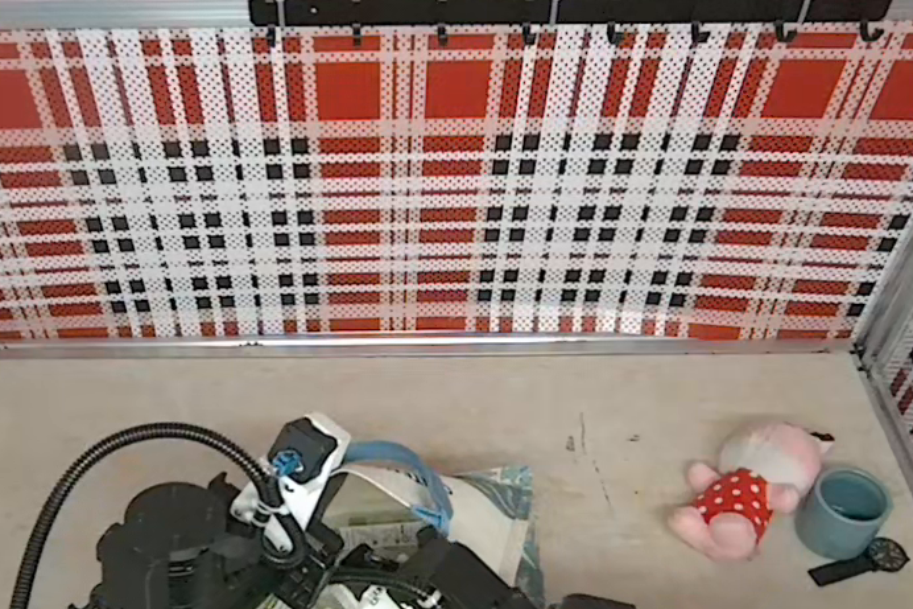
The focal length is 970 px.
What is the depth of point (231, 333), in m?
1.29
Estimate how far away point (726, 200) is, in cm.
112.8
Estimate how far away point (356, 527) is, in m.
0.93
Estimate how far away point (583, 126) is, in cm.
105.1
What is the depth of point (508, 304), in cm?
126.9
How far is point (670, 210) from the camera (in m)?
1.14
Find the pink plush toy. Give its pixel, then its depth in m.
(755, 478), 1.018 m
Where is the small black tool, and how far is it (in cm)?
(884, 552), 103.2 cm
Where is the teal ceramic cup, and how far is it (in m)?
(850, 506), 1.033 m
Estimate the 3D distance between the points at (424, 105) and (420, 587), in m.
0.60
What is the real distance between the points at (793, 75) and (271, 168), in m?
0.56
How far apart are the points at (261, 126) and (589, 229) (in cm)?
40.8
